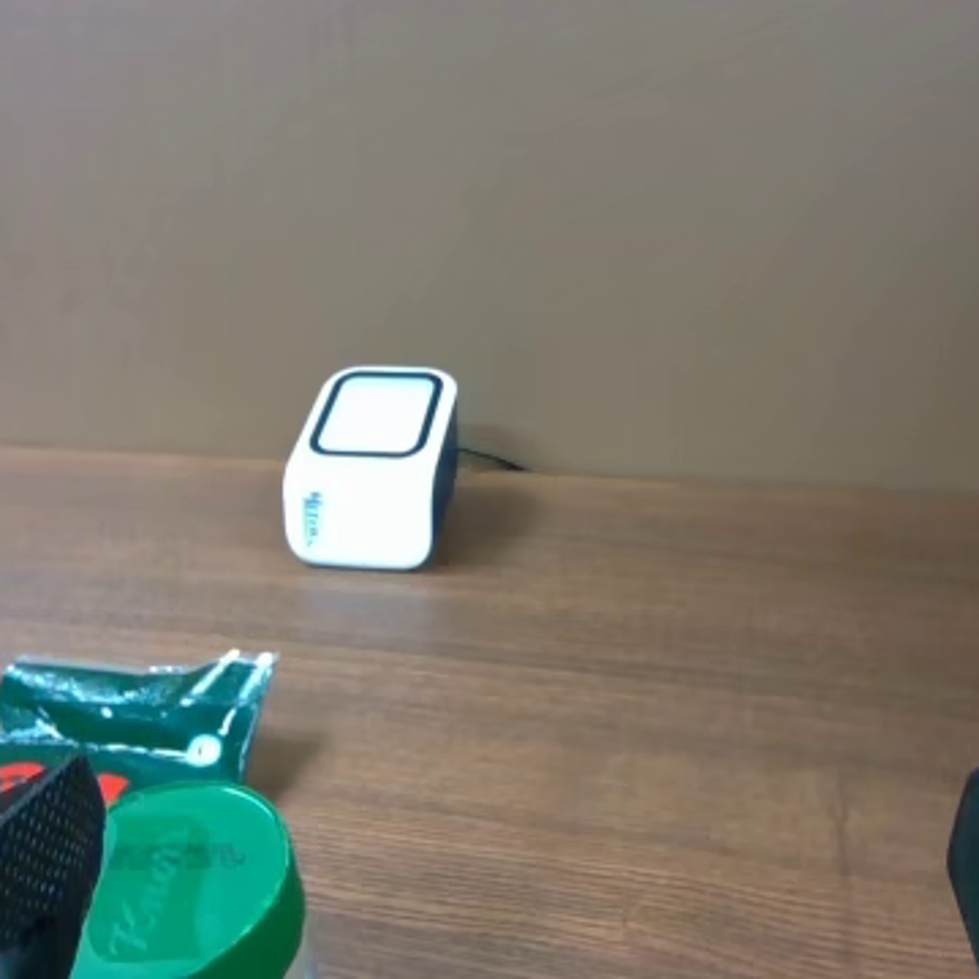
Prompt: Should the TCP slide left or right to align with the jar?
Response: left

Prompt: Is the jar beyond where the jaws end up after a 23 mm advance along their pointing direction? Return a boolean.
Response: true

